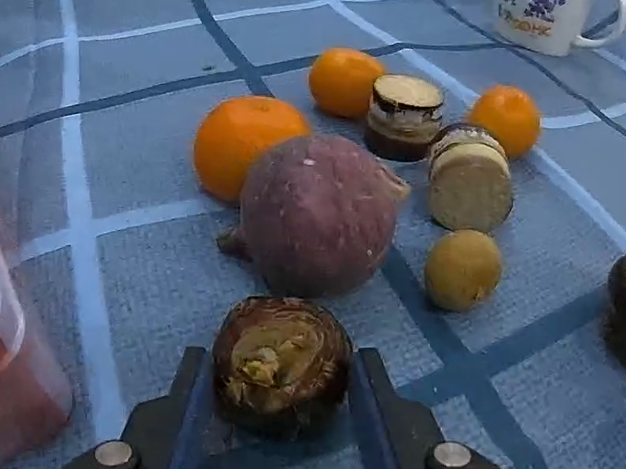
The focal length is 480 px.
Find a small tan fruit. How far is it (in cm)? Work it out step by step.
Location: (463, 269)
Opposite edges: (463, 230), (463, 312)
Apparent span = 312 - 230 = 82 px
Physical span: about 2.6 cm
Depth = focal length * physical span / apparent span = 480 * 2.6 / 82 = 15.2 cm
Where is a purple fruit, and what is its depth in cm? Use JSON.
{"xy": [318, 216], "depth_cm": 13.0}
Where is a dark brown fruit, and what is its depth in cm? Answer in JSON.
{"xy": [281, 377], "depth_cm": 11.5}
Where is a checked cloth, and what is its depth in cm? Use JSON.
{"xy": [84, 185], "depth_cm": 20.0}
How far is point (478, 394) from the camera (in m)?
0.131
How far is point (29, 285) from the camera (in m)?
0.161
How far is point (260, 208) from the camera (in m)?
0.136
